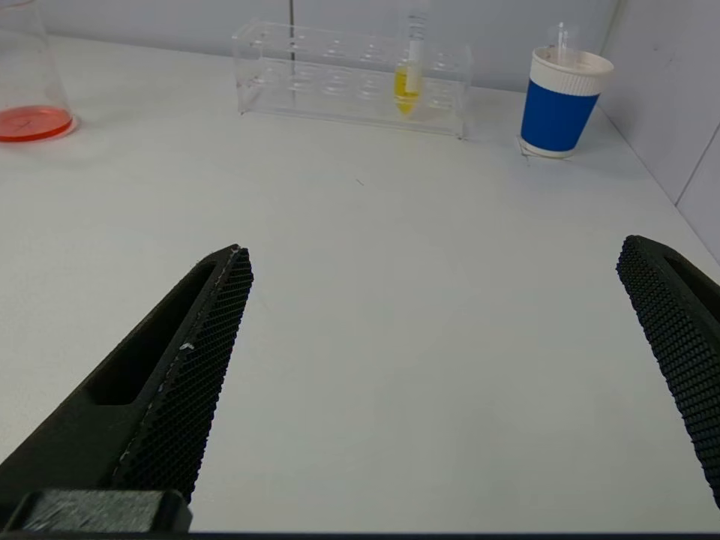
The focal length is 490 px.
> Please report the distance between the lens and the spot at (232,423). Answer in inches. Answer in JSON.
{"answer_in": 9.4}
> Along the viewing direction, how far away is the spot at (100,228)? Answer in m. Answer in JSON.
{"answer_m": 0.352}
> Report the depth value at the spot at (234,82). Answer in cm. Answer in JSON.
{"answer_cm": 58.1}
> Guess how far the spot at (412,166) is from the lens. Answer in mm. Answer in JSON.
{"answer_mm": 454}
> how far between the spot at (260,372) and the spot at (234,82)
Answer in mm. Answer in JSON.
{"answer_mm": 429}
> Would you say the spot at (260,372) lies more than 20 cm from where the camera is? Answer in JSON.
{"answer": true}
